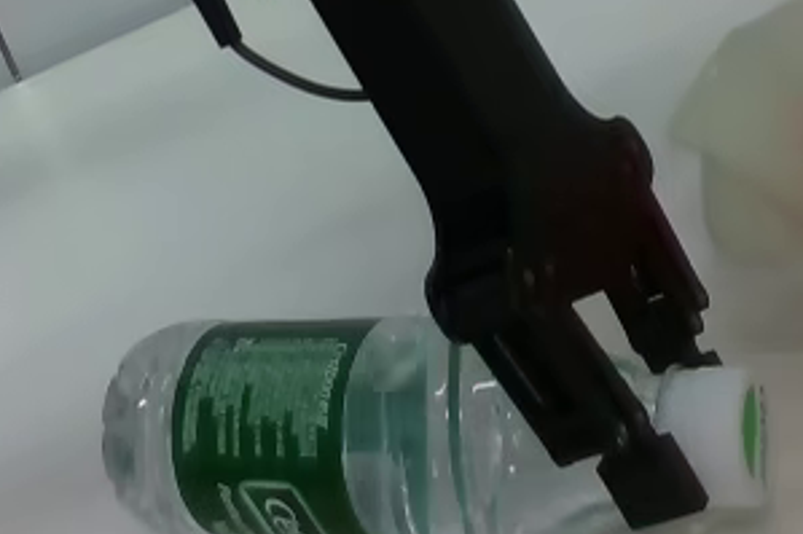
Operator: how far is it the bottle at pixel x=315, y=436 to the white cap at pixel x=707, y=409
Robot: about 9.7 centimeters
Operator: Quick check: width of the white cap at pixel x=707, y=409?
Robot: about 2.2 centimeters
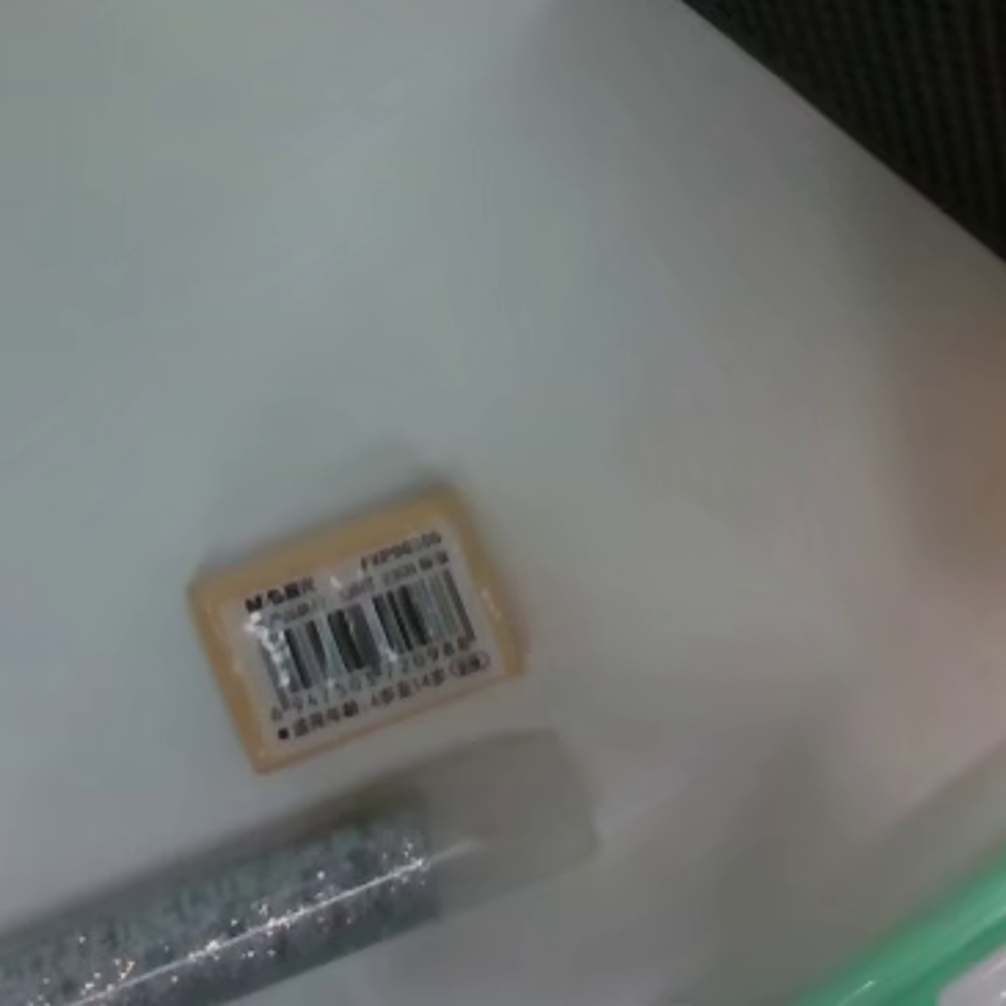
Operator: Quick check: width of the eraser?
Robot: about 2.2 centimeters
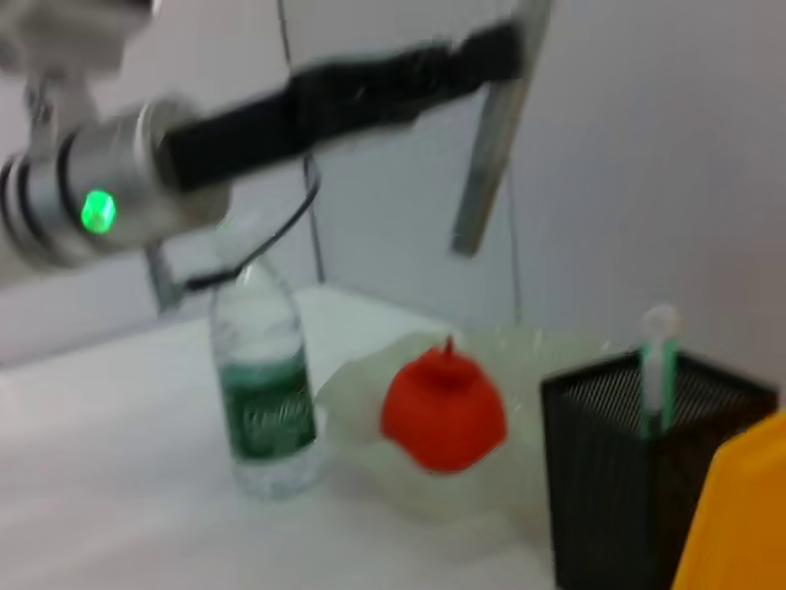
Operator: Quick check: width of the bottle?
Robot: about 5.4 centimeters
